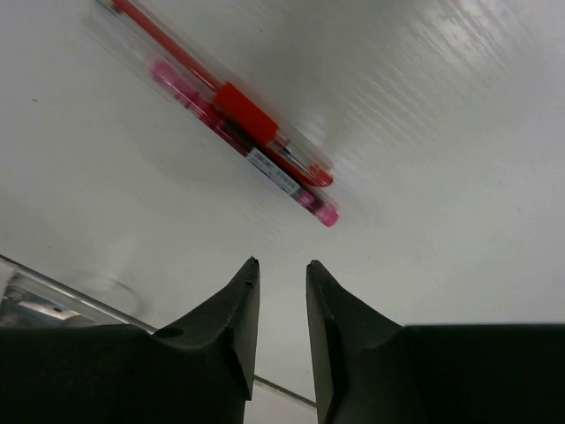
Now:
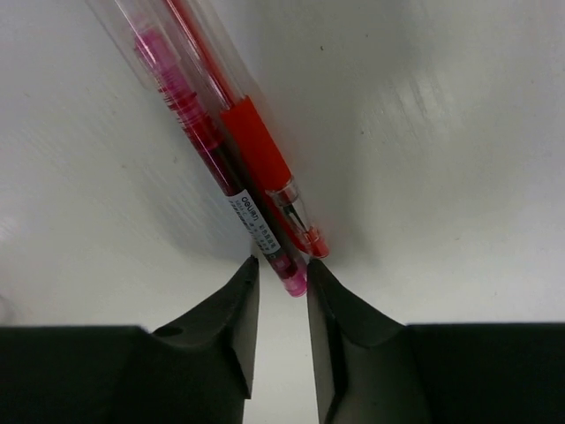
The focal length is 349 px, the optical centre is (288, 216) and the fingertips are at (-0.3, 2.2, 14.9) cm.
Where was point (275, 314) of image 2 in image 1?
[315, 244]
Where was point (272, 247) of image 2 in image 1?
[293, 188]
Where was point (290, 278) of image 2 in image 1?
[319, 210]
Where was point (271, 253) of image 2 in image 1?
[294, 193]
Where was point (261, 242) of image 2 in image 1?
[283, 185]
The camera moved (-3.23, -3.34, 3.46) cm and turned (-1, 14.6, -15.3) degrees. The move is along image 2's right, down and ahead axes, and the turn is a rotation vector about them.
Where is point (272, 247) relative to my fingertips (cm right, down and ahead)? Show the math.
In image 1: (293, 188)
Lens distortion: small
Corrected for the turn = (293, 188) rotated by (1, -14.6, 15.3) degrees = (212, 171)
Shift in y = 171 - 247 = -76 px
Pixels from centre = 171 - 216 = -45 px
Depth = (focal length × move down - pixels from centre × move ahead) / shift = (349 × (-3.34) - (-45) × 3.46) / (-76) = (-1165.66 - (-155.7)) / (-76) = -1009.96 / (-76) = 13.3 cm
Right of the camera = (x - centre x) × depth / focal length = (272 - 288) × 13.3 / 349 = -0.6 cm
Down from the camera = (y - centre y) × depth / focal length = (247 - 216) × 13.3 / 349 = 1.2 cm
From the fingertips = (right, down, depth) - fingertips = (-0.6, 1.2, 13.3) - (-0.3, 2.2, 14.9) = (-0.3, -1.0, -1.6) cm
Between the fingers? no
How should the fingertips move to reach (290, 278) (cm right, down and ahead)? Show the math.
In image 1: (319, 210)
Lens distortion: small
Corrected for the turn = (319, 210) rotated by (1, -14.6, 15.3) degrees = (232, 200)
Shift in y = 200 - 278 = -78 px
Pixels from centre = 200 - 216 = -16 px
Depth = (focal length × move down - pixels from centre × move ahead) / shift = (349 × (-3.34) - (-16) × 3.46) / (-78) = (-1165.66 - (-55.36)) / (-78) = -1110.3 / (-78) = 14.2 cm
Right of the camera = (x - centre x) × depth / focal length = (290 - 288) × 14.2 / 349 = 0.1 cm
Down from the camera = (y - centre y) × depth / focal length = (278 - 216) × 14.2 / 349 = 2.5 cm
From the fingertips = (right, down, depth) - fingertips = (0.1, 2.5, 14.2) - (-0.3, 2.2, 14.9) = (0.4, 0.3, -0.7) cm
Between the fingers? yes
